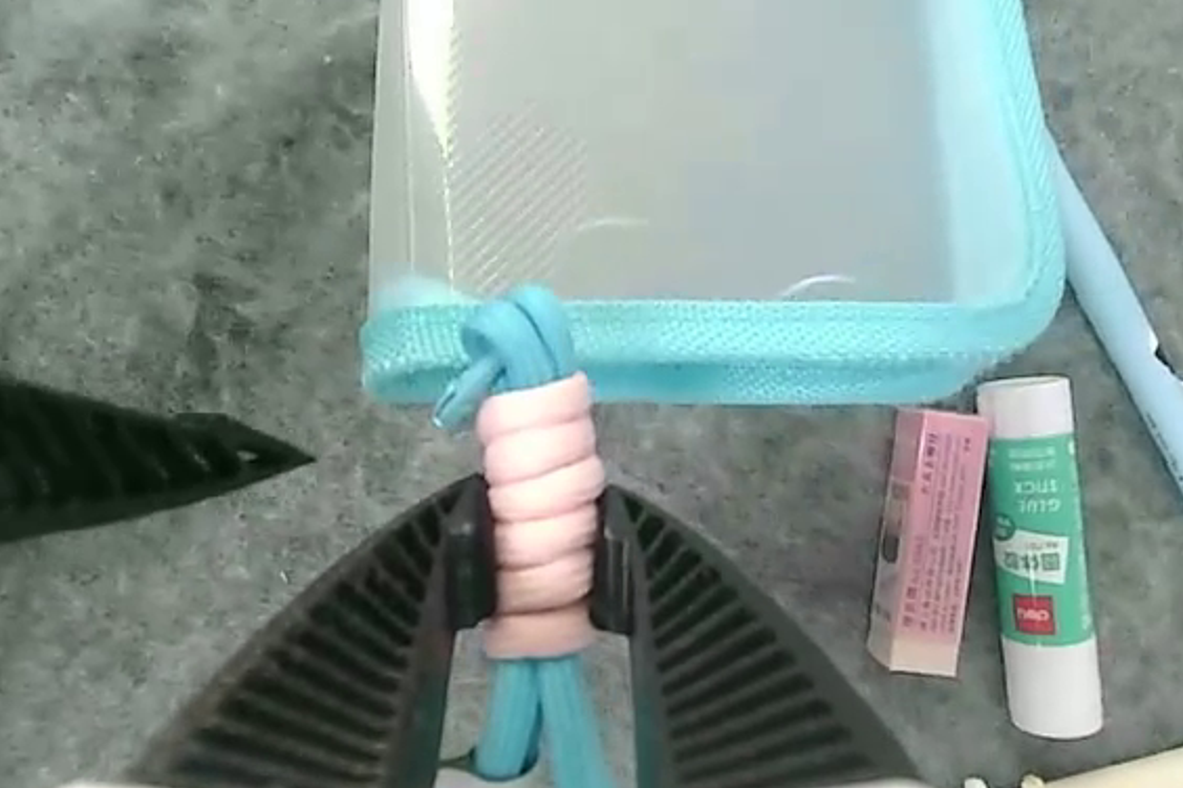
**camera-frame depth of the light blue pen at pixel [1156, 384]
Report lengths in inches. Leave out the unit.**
8.8

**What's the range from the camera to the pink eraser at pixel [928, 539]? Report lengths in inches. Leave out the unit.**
8.3

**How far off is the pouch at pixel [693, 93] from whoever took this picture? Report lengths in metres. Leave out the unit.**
0.217

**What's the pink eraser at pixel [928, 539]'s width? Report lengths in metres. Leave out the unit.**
0.021

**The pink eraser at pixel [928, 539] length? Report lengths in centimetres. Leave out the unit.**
5.8

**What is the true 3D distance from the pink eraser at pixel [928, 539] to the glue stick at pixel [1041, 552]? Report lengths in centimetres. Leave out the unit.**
2.6

